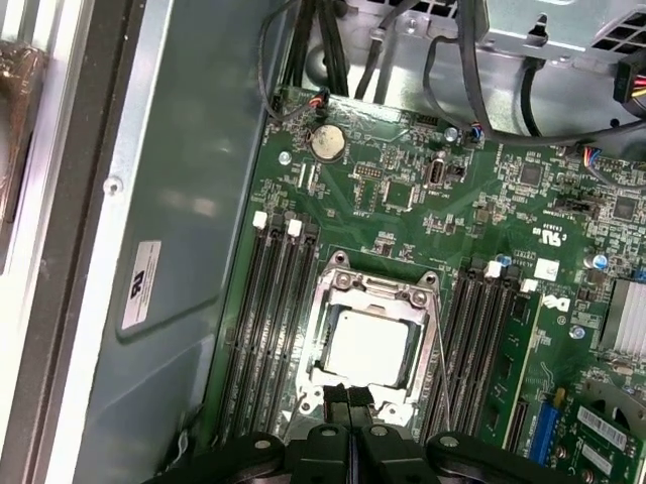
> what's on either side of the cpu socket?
rows of memory slots
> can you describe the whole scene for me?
a green motherboard sits inside an open grey metal chassis, with a shiny processor in its socket and dark memory slots on both sides. black cables run across the top, and a round coin battery sits near the upper left of the board. a black gripper reaches in from the bottom of the view.
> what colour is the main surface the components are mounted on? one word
green
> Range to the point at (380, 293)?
Maybe 237 mm.
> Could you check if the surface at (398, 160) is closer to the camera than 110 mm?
no
